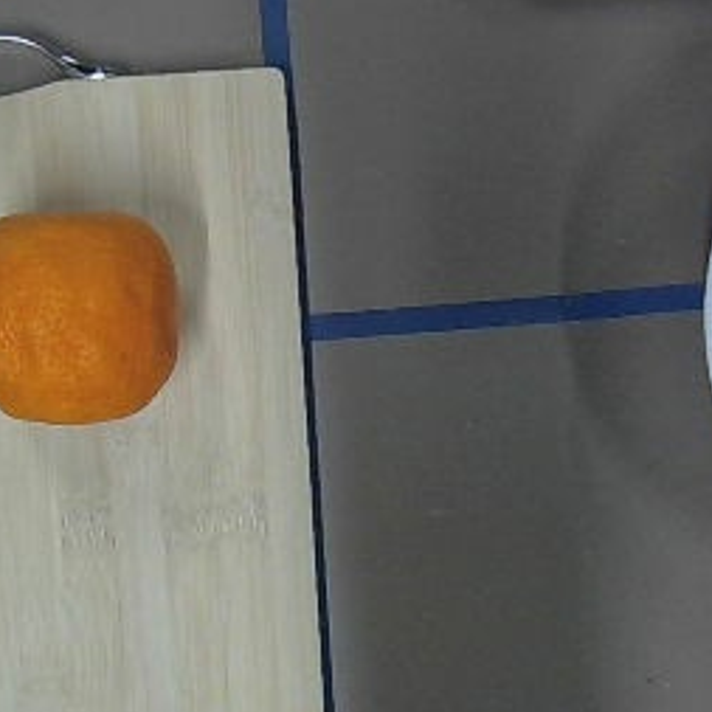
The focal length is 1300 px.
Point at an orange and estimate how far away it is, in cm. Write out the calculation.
Position in the image: (68, 296)
Endpoints: (71, 215), (71, 423)
Size in the image = 423 - 215 = 208 px
Physical size: about 6.7 cm
Depth = focal length * physical size / size in the image = 1300 * 6.7 / 208 = 41.9 cm
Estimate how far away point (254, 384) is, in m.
0.474
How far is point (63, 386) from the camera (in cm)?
40.9
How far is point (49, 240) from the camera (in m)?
0.409
